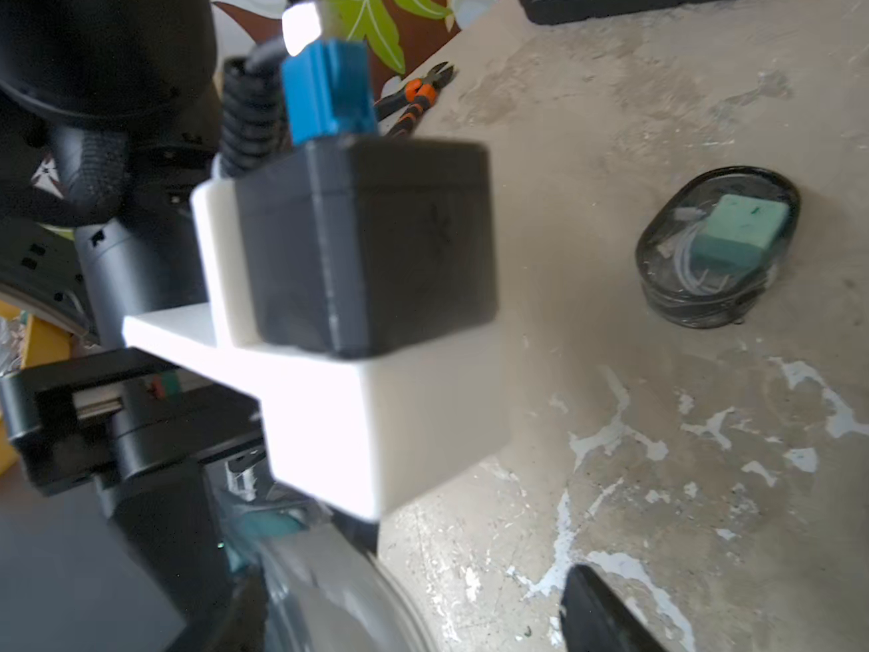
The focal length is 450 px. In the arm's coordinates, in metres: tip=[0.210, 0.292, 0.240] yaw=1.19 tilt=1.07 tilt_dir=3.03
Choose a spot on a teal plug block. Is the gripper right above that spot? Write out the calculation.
Teal plug block: at (736, 236)
Spot straight below the gripper: (573, 617)
Gap right in the picture ≈ 0.142 m
Gap up in the picture ≈ 0.199 m
Picture right, in the arm's axes = (cos(yaw), sin(yaw)) = (cos(1.19), sin(1.19)) = (0.372, 0.928)
Picture up, in the arm's axes = (-sin(yaw), cos(yaw)) = (-0.928, 0.372)
Move = gap right × picture right + gap up × picture up = 0.142 × (0.372, 0.928) + 0.199 × (-0.928, 0.372) = (-0.132, 0.206) m
Target = tip + move = (0.210, 0.292) + (-0.132, 0.206) = (0.078, 0.498) m
Length of the move = √((-0.132)² + 0.206²) = 0.245 m
Lined up (within 0.02 m)? 0.245 ≥ 0.02, so no
